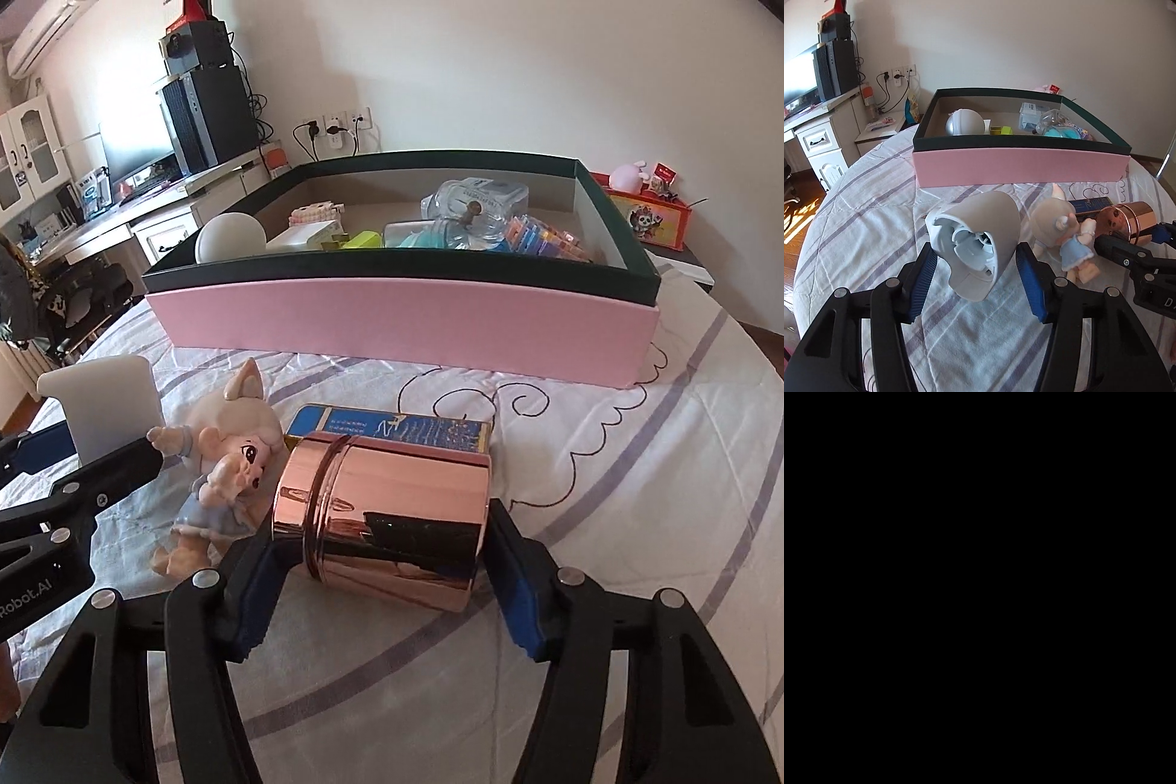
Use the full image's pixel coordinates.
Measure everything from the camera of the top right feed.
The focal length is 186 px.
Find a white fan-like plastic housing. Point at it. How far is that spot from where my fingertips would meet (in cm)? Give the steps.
Where the fingertips would meet: at (974, 246), depth: about 13.1 cm
White fan-like plastic housing: at (976, 241), depth: about 10.8 cm
Forward = object depth - fingertip depth = 10.8 - 13.1 = -2.3 cm
Right of the fingertips: about 0.1 cm
Down from the fingertips: about -0.9 cm
Distance = sqrt(forward^2 + right^2 + down^2) = sqrt((-2.3)^2 + 0.1^2 + (-0.9)^2) = 2.5 cm
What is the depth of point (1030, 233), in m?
0.159
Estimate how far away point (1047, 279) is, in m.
0.077
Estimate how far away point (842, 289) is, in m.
0.063
